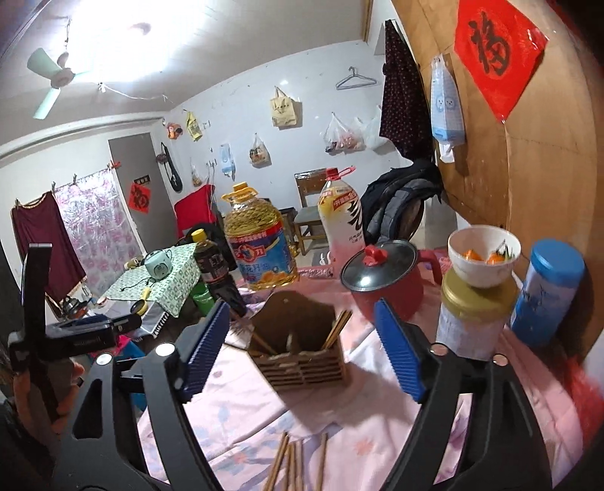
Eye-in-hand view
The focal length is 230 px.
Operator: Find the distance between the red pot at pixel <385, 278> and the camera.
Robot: Approx. 40.3 cm
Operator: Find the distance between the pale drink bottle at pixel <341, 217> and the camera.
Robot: Approx. 53.3 cm
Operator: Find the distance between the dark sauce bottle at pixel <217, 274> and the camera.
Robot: Approx. 56.3 cm
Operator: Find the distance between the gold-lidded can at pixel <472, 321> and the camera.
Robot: Approx. 24.0 cm
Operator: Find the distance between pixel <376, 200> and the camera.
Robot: Approx. 102.2 cm
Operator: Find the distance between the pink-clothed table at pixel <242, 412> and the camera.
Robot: Approx. 34.1 cm
